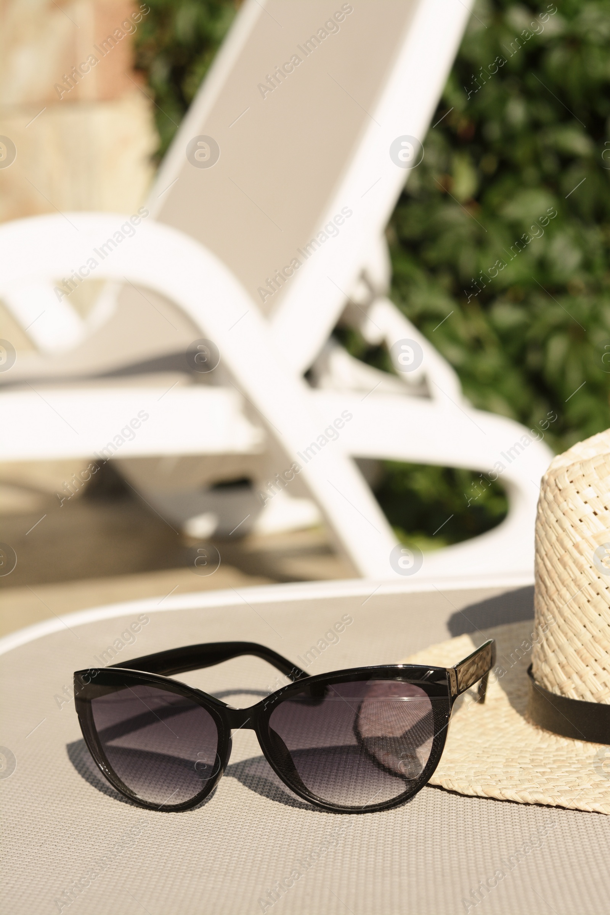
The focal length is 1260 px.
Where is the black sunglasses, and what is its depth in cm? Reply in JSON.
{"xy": [290, 727], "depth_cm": 47.4}
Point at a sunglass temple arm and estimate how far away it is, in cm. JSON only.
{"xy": [473, 671], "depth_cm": 48.9}
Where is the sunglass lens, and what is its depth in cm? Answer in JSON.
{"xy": [353, 740], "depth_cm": 47.6}
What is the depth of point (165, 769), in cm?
47.5
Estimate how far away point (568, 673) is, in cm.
46.8
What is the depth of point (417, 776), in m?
0.456
